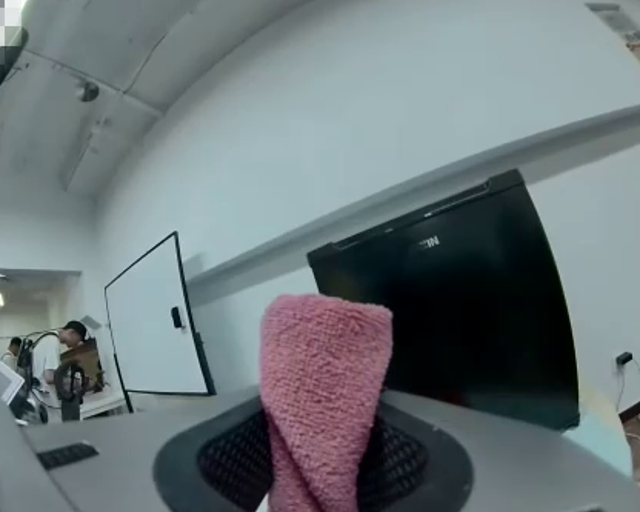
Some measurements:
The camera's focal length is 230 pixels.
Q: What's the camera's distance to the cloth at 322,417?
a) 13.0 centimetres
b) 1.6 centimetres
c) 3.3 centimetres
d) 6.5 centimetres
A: d)
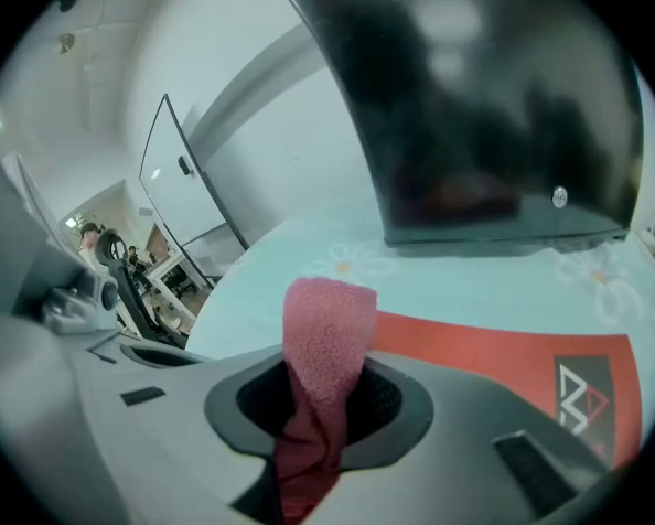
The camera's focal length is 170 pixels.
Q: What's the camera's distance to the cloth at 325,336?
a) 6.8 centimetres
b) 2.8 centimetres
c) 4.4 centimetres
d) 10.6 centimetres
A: a)
